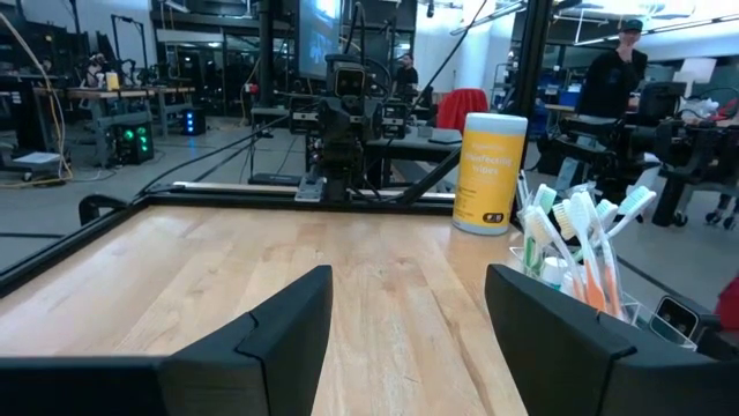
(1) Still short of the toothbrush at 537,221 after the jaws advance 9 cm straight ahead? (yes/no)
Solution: yes
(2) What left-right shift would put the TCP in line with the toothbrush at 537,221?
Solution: 12.9 cm to the right
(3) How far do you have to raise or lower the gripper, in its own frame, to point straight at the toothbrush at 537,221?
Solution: 6.0 cm down
